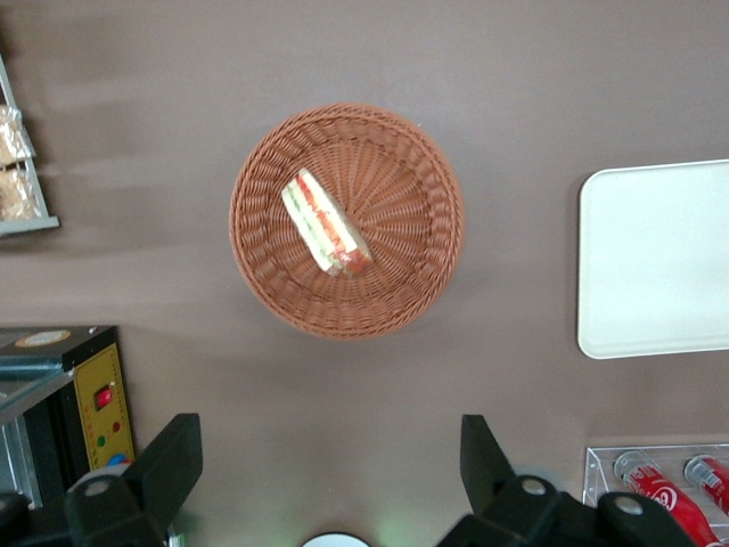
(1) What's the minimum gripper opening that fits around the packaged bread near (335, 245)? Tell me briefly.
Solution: About 55 mm across.
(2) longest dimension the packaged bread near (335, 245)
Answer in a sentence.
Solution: It's about 139 mm long.
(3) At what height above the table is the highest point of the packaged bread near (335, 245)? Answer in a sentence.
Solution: Its top is 128 mm up.
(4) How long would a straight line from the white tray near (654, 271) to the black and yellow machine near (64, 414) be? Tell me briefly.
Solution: Straight line: 788 mm.
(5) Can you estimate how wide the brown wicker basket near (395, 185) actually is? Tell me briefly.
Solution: 289 mm
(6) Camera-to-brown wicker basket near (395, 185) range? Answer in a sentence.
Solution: The camera is 578 mm from the brown wicker basket near (395, 185).
